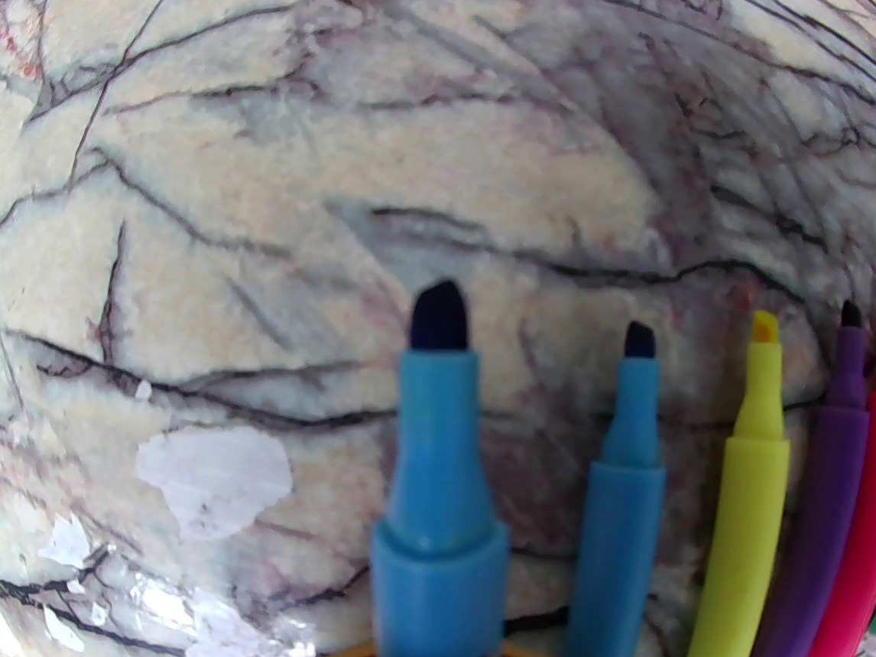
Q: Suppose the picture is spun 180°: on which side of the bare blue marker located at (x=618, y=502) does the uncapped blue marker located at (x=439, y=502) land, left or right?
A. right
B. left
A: A. right
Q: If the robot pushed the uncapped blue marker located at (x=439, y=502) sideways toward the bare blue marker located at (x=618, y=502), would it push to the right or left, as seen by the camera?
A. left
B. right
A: B. right
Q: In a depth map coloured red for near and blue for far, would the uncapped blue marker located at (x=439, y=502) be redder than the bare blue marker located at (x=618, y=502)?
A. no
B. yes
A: B. yes
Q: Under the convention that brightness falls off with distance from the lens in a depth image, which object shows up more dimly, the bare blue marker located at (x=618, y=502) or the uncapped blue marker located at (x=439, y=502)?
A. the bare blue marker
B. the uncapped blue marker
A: A. the bare blue marker
